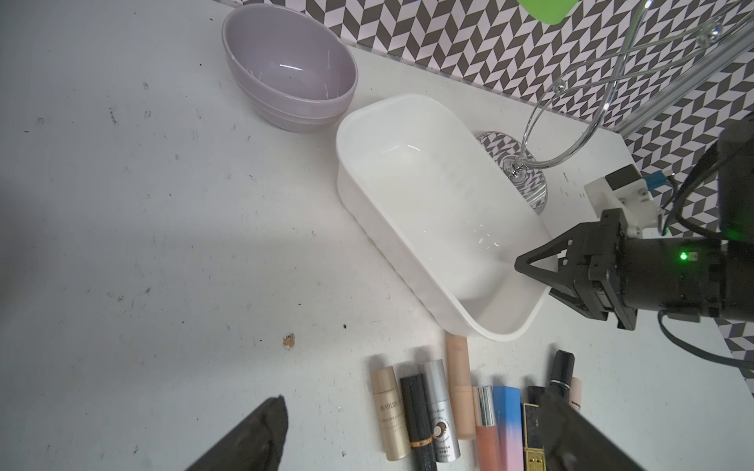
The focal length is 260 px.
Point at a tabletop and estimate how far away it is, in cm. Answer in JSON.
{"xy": [163, 244], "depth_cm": 21.6}
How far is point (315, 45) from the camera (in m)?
0.297
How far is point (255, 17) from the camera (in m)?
0.268
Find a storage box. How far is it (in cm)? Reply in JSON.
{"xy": [412, 99], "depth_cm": 30.4}
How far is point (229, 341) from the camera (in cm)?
20.9
